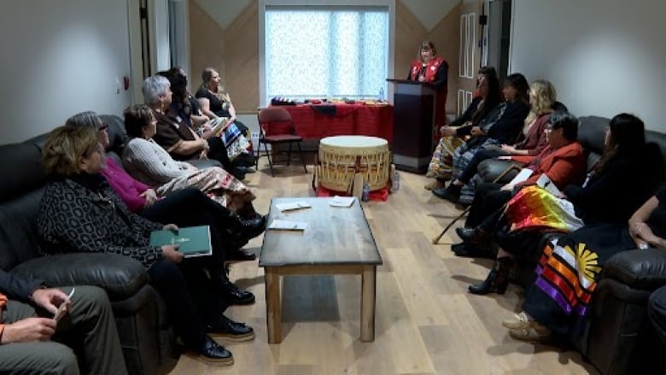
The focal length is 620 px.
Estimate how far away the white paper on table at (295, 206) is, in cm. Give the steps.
Opposite edges: (276, 207), (310, 204)
Physical size ≈ 21.6 cm
Size in the image = √((310 − 276)² + (207 − 204)²) = 34 px
Depth = focal length × physical size ÷ size in the image = 620 × 21.6 ÷ 34 = 393.9 cm
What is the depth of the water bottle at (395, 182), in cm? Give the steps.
Opposite edges: (394, 168), (393, 193)
Physical size ≈ 25.8 cm
Size in the image = √((394 − 393)² + (193 − 168)²) = 25 px
Depth = focal length × physical size ÷ size in the image = 620 × 25.8 ÷ 25 = 639.8 cm
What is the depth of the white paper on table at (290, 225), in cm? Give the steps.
Opposite edges: (269, 224), (307, 226)
Physical size ≈ 21.4 cm
Size in the image = √((307 − 269)² + (226 − 224)²) = 38 px
Depth = focal length × physical size ÷ size in the image = 620 × 21.4 ÷ 38 = 349.2 cm
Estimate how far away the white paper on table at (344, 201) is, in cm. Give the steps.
Opposite edges: (329, 201), (354, 202)
Physical size ≈ 16.6 cm
Size in the image = √((354 − 329)² + (202 − 201)²) = 25 px
Depth = focal length × physical size ÷ size in the image = 620 × 16.6 ÷ 25 = 411.7 cm
